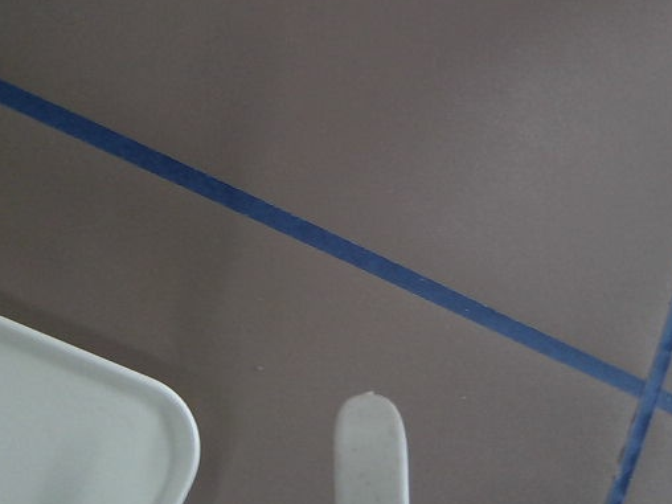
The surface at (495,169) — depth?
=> around 31.7 centimetres
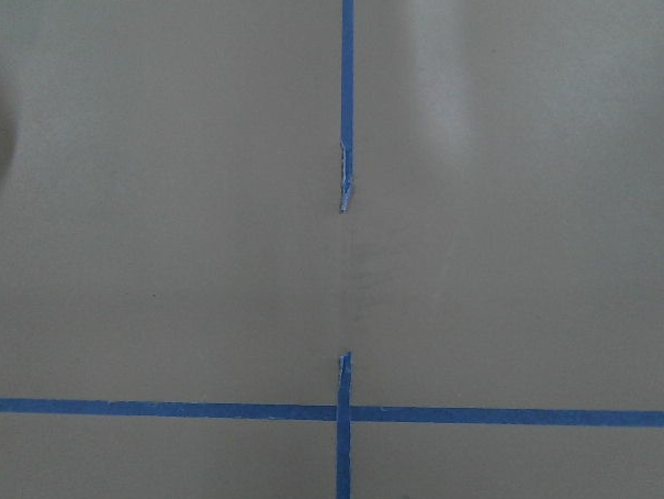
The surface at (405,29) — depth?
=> around 43.1 centimetres
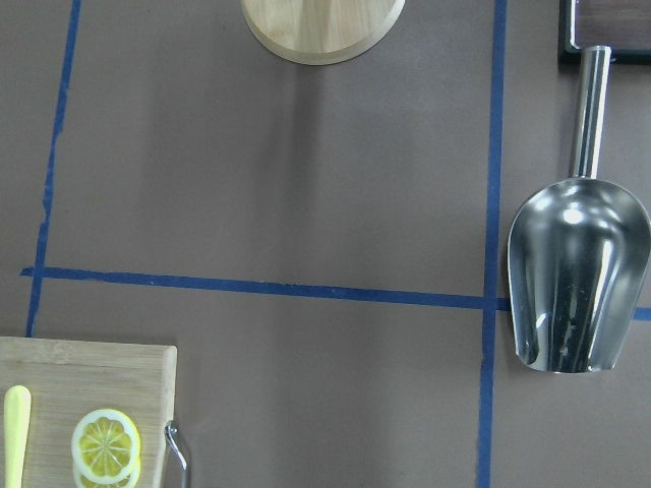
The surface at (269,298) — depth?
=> around 40.3 centimetres
